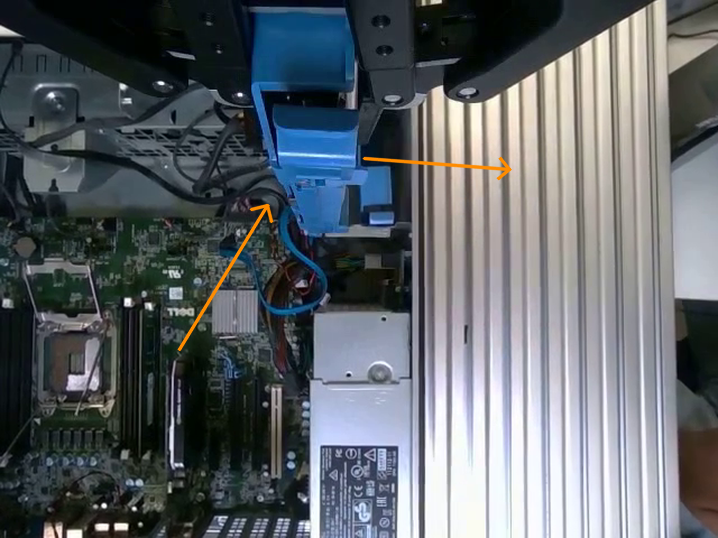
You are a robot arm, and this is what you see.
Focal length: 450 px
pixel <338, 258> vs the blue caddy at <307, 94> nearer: blue caddy at <307, 94>
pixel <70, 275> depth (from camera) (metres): 0.43
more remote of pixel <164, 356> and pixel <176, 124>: pixel <164, 356>
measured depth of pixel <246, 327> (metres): 0.43
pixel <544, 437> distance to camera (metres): 0.44
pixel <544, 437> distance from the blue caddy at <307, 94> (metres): 0.44
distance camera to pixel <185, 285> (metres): 0.43
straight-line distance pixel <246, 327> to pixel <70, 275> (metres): 0.18
